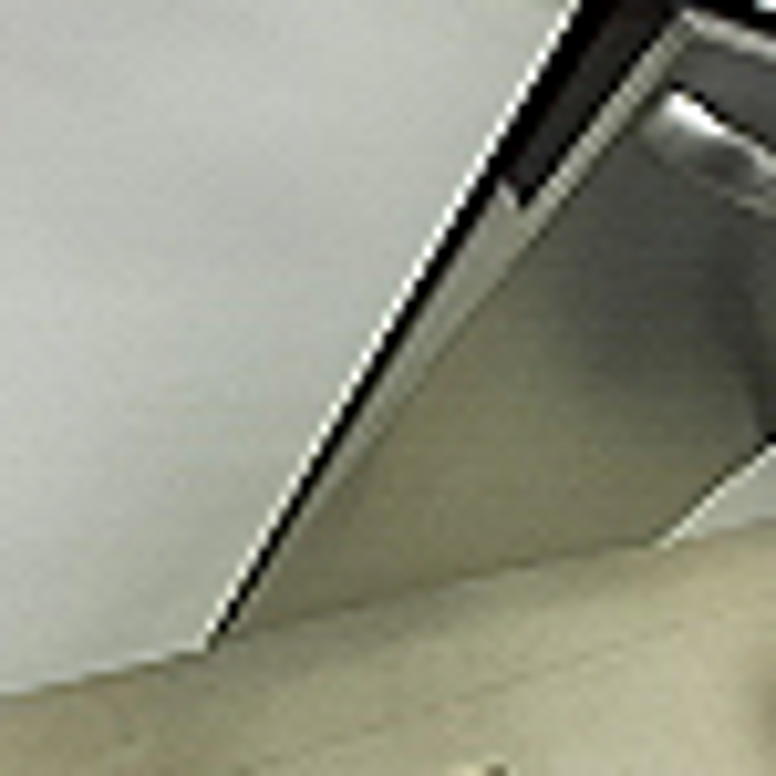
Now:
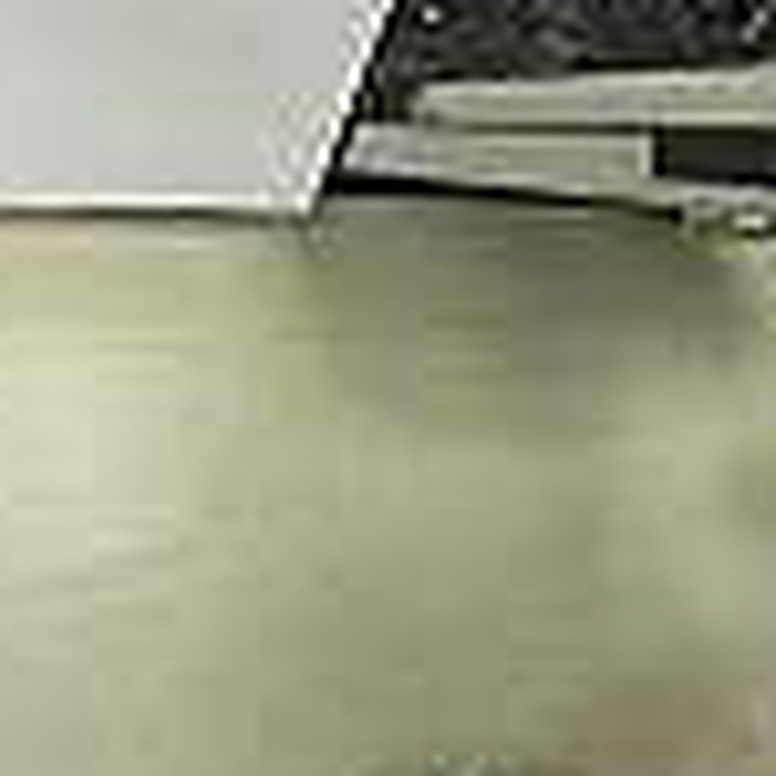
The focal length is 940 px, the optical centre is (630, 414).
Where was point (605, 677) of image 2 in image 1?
out of view
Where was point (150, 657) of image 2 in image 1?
out of view
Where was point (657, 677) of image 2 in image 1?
out of view
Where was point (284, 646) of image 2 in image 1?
out of view
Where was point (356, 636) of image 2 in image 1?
out of view
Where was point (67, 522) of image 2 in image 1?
out of view
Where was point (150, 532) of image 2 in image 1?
out of view
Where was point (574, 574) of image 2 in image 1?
out of view
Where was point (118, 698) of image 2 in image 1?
out of view
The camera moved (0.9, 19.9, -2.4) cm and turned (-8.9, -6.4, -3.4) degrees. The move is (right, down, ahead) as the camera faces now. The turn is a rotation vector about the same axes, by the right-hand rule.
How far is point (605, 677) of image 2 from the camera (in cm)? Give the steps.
In image 1: out of view, so can't triangulate
Estimated depth ≈ 100.6 cm
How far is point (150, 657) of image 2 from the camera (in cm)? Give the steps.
In image 1: out of view, so can't triangulate
Estimated depth ≈ 79.9 cm
